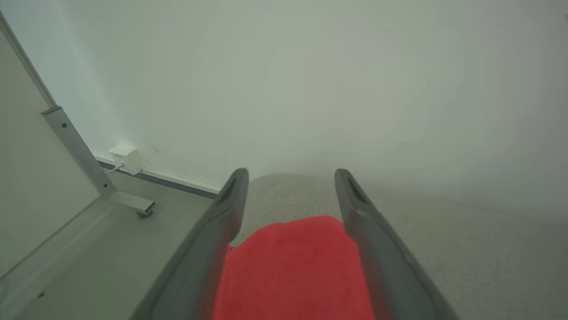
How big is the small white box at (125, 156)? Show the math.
True span ≈ 11.0 cm
Endpoints: (120, 145), (135, 174)
Apparent span = √((135 - 120)² + (174 - 145)²) = 33 px
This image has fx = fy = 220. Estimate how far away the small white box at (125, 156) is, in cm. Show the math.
Distance = focal length × true span / apparent span = 220 × 11.0 / 33 = 73.3 cm
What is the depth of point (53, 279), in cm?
54.5
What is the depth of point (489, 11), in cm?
27.6
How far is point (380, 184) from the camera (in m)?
0.485
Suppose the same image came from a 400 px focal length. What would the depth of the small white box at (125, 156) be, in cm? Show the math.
Distance = focal length × true span / apparent span = 400 × 11.0 / 33 = 133.3 cm
